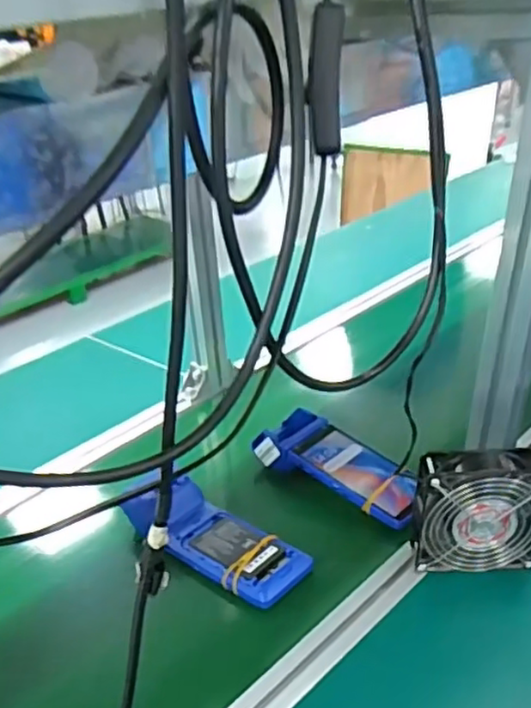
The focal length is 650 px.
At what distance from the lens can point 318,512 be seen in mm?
750

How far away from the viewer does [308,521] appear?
748 millimetres

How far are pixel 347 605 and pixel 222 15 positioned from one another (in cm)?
47.0

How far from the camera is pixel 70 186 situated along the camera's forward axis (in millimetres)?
477

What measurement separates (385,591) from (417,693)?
115mm

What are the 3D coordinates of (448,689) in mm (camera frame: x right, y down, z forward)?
(160, 289, 498)

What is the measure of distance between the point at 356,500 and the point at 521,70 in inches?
15.34

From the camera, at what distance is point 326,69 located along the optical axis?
358 mm

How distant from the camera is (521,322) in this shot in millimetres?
614

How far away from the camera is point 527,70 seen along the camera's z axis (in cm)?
56.6

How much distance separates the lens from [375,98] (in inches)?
44.40

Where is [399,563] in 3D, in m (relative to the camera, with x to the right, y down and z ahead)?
(0.138, 0.218, 0.629)

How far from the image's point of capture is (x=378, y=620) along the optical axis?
1.844ft

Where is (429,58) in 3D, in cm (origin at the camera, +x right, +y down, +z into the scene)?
(8.4, -13.7, 39.1)

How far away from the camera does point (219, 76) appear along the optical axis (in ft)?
1.008
